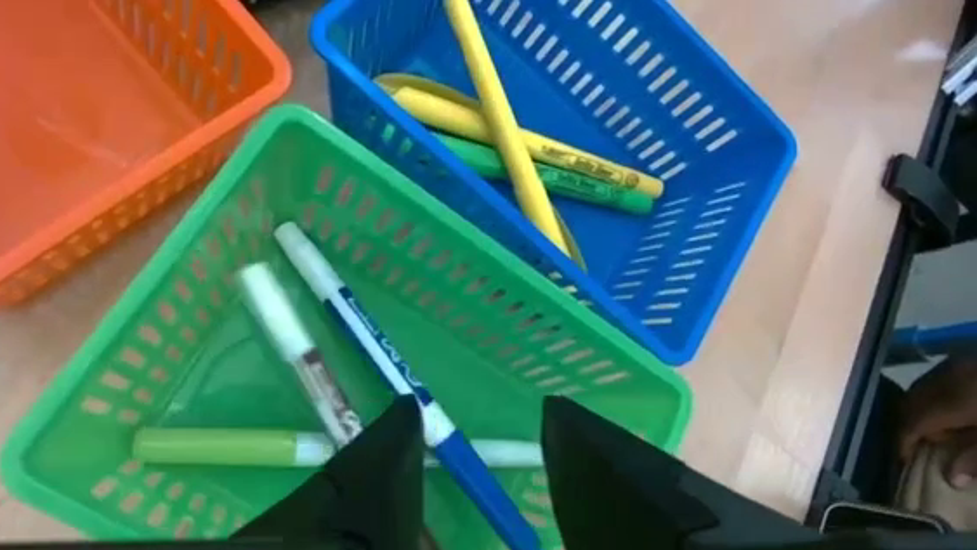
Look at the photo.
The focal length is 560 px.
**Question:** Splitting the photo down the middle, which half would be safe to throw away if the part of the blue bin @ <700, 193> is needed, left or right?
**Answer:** Left

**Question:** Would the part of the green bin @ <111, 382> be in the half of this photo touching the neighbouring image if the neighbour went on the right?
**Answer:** No

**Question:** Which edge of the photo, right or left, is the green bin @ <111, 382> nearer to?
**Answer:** Left

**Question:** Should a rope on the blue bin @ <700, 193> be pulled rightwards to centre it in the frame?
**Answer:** No

